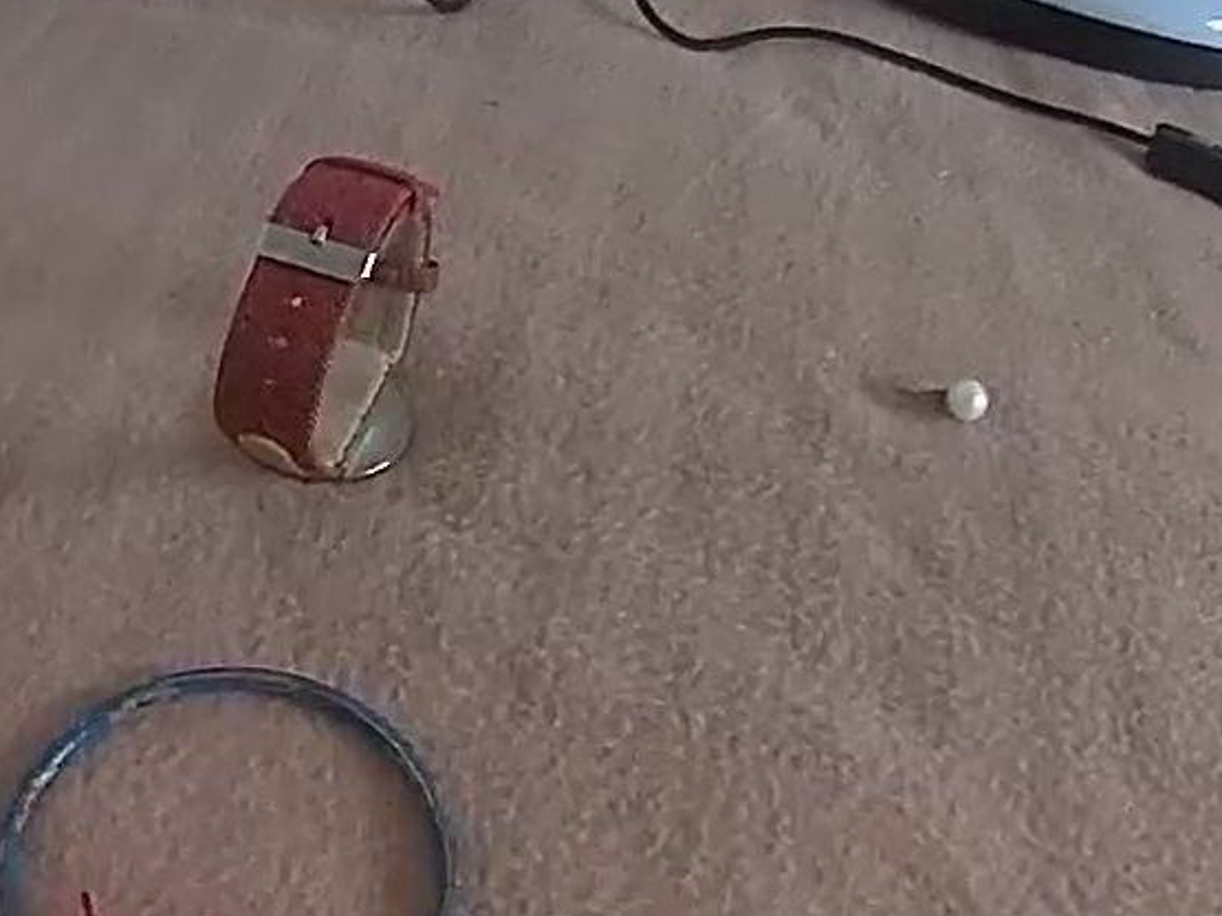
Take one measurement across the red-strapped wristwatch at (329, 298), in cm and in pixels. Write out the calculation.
Actual span ≈ 5.4 cm
Opposite edges: (302, 475), (351, 160)
Span in the image = √((351 - 302)² + (475 - 160)²) = 319 px
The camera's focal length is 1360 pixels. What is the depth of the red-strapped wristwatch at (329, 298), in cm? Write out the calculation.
Depth = focal length · actual span / span in the image = 1360 · 5.4 / 319 = 23.0 cm
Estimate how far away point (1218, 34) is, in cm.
35.2
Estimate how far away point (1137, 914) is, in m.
0.198
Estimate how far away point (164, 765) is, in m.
0.210
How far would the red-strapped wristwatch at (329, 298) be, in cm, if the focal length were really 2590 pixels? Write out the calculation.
Depth = focal length · actual span / span in the image = 2590 · 5.4 / 319 = 43.8 cm
